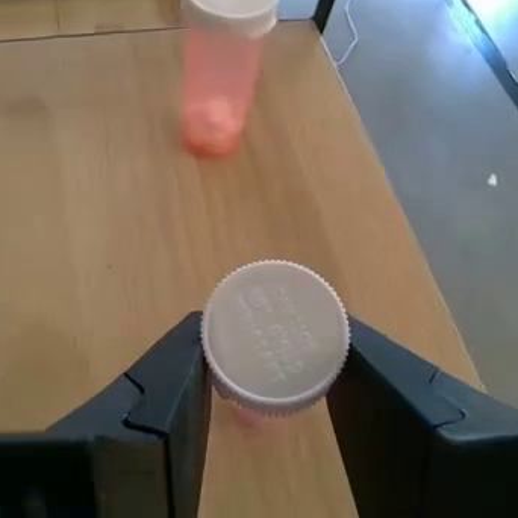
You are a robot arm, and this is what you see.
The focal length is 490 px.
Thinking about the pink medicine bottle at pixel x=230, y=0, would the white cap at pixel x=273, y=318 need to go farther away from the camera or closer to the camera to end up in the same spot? farther
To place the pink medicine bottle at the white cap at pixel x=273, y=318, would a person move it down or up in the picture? down
